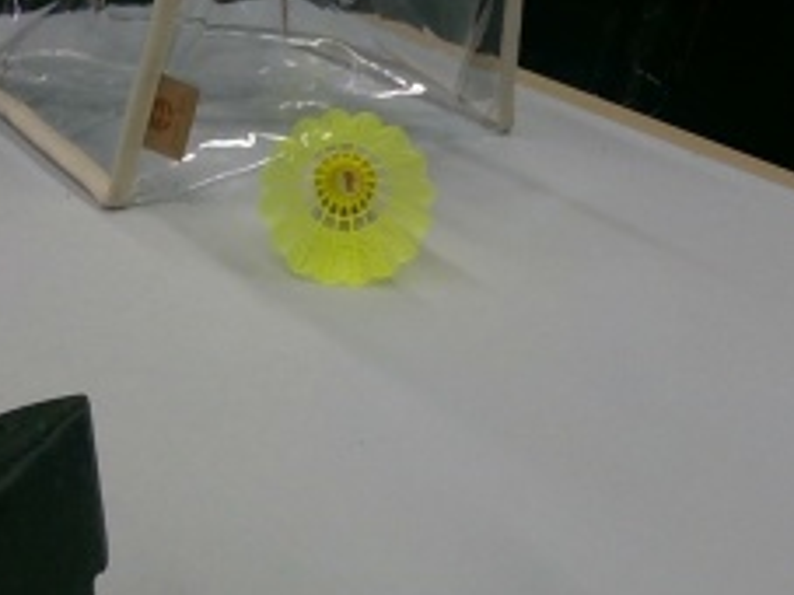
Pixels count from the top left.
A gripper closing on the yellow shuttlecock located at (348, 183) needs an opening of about 6.3 centimeters.
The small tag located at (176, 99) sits 31.3 centimeters from the camera.
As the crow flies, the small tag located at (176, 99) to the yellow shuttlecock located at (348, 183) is 8.8 centimeters.
